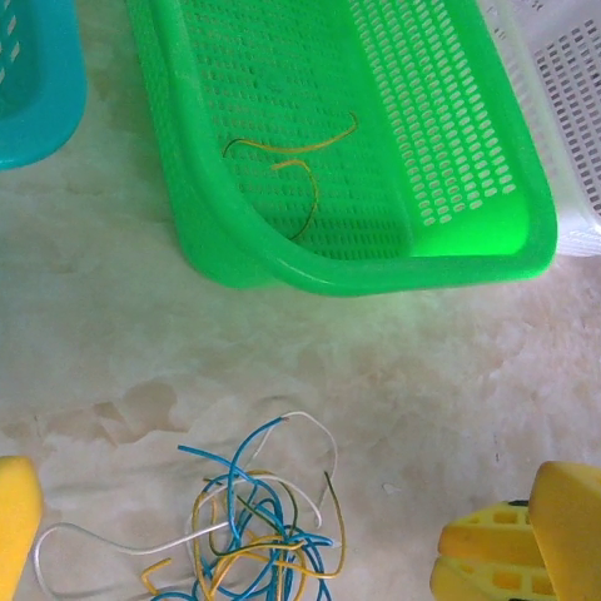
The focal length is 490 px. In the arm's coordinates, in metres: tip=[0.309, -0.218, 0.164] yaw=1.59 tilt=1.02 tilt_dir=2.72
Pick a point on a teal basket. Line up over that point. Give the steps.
Teal basket: pixel (6, 56)
Going straight down, the gripper lands at: (81, 506)
Offset right in the image ≈ -0.068 m
Offset up in the image ≈ 0.133 m
Image right, in the arm's axes = (cos(yaw), sin(yaw)) = (cos(1.59), sin(1.59)) = (-0.019, 1.000)
Image up, in the arm's axes = (-sin(yaw), cos(yaw)) = (-1.000, -0.019)
Move = offset right * image right + offset up * image up = -0.068 * (-0.019, 1.000) + 0.133 * (-1.000, -0.019) = (-0.132, -0.071) m
Target = tip + move = (0.309, -0.218) + (-0.132, -0.071) = (0.177, -0.289) m
Distance to move = sqrt((-0.132)^2 + (-0.071)^2) = 0.150 m
Already lined up (within 0.02 m)? 0.150 >= 0.02, so no
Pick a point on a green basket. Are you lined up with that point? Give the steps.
Green basket: pixel (432, 199)
Going straight down, the gripper lands at: (81, 506)
Offset right in the image ≈ 0.211 m
Offset up in the image ≈ 0.220 m
Image right, in the arm's axes = (cos(yaw), sin(yaw)) = (cos(1.59), sin(1.59)) = (-0.019, 1.000)
Image up, in the arm's axes = (-sin(yaw), cos(yaw)) = (-1.000, -0.019)
Move = offset right * image right + offset up * image up = 0.211 * (-0.019, 1.000) + 0.220 * (-1.000, -0.019) = (-0.224, 0.207) m
Target = tip + move = (0.309, -0.218) + (-0.224, 0.207) = (0.085, -0.011) m
Distance to move = sqrt((-0.224)^2 + 0.207^2) = 0.305 m
Lined up (within 0.02 m)? 0.305 >= 0.02, so no
